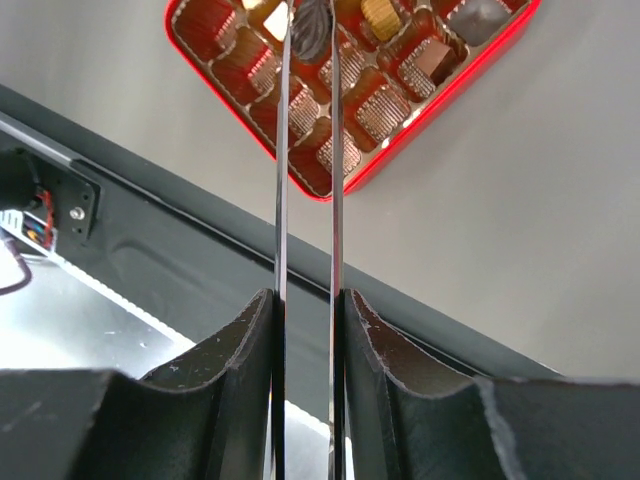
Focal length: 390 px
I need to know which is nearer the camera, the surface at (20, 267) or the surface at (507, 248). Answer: the surface at (507, 248)
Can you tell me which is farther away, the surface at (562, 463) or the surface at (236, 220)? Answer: the surface at (236, 220)
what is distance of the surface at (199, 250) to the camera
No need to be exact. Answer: 0.38 m
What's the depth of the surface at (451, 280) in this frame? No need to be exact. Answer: 0.31 m
